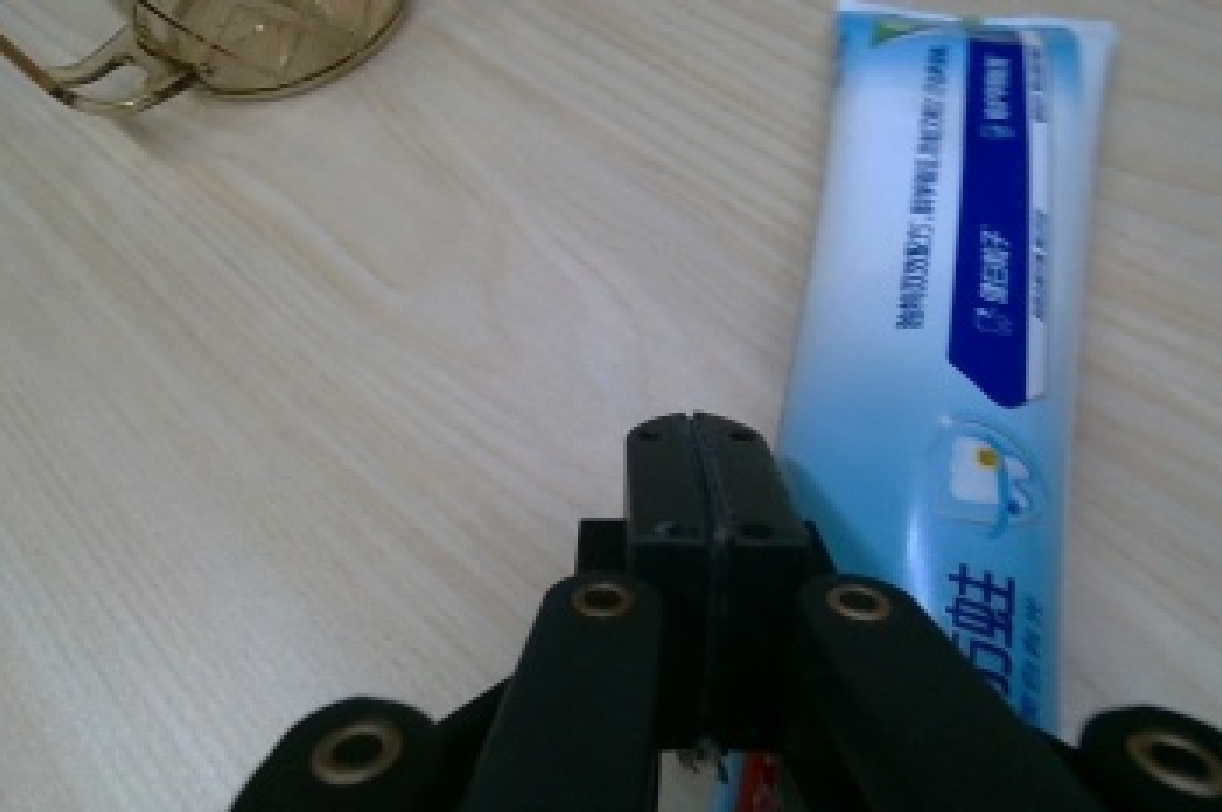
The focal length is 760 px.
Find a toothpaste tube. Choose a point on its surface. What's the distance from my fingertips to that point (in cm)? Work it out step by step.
Where the fingertips would meet: at (671, 464), depth ≈ 11.2 cm
Toothpaste tube: at (926, 439), depth ≈ 11.5 cm
Ahead = object depth - fingertip depth = 11.5 - 11.2 = 0.3 cm
Right of the fingertips ≈ 3.9 cm
Down from the fingertips ≈ -0.4 cm
Straight-line distance = √(ahead² + right² + down²) = √(0.3² + 3.9² + (-0.4)²) = 3.9 cm
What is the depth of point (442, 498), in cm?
13.6
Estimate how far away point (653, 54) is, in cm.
18.4
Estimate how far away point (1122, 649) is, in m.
0.11
